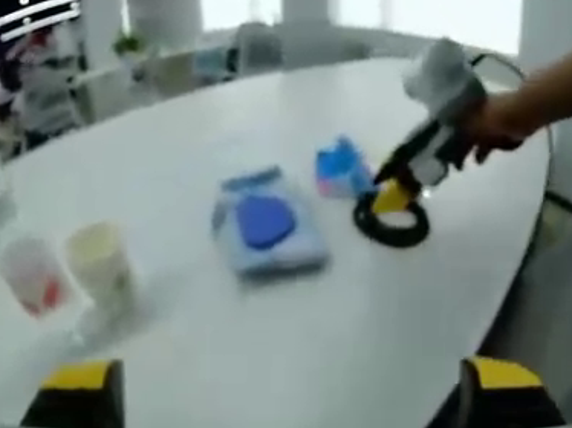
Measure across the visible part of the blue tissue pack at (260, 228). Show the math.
Actual size ~ 12.7 cm
Endpoints: (221, 246), (307, 207)
Size in the image = sqrt((307 - 221)**2 + (246 - 207)**2) = 94 px
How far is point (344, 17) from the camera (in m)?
2.495
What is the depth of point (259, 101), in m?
0.960
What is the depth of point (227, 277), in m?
0.355
